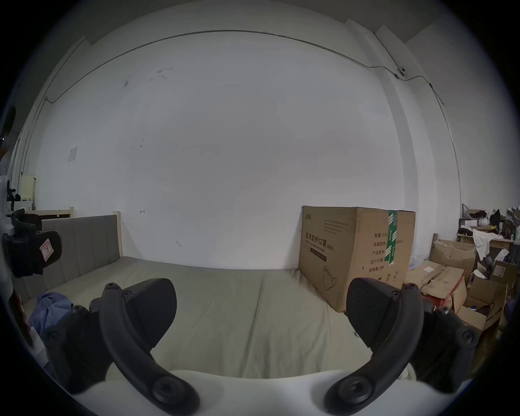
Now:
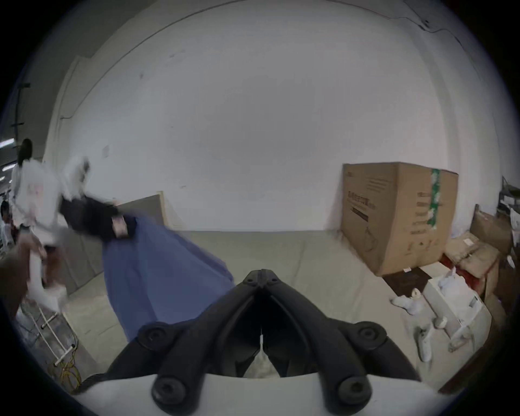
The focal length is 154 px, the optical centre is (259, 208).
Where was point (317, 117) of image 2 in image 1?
[282, 160]
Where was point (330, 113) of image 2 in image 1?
[295, 156]
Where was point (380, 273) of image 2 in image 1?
[340, 309]
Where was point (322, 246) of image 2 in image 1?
[281, 285]
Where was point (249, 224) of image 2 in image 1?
[206, 261]
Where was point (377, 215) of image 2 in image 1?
[336, 255]
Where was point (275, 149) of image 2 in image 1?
[238, 187]
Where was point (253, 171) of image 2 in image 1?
[214, 207]
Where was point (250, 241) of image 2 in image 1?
[206, 278]
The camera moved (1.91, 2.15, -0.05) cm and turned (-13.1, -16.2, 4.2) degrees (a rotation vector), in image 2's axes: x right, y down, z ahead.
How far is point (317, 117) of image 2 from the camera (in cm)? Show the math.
Same point in image 1: (282, 160)
Lens distortion: too large to triangulate
Depth by eye ~ 92.3 cm
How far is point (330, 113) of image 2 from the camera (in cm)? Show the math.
Same point in image 1: (295, 156)
Lens distortion: too large to triangulate
Depth by eye ~ 89.7 cm
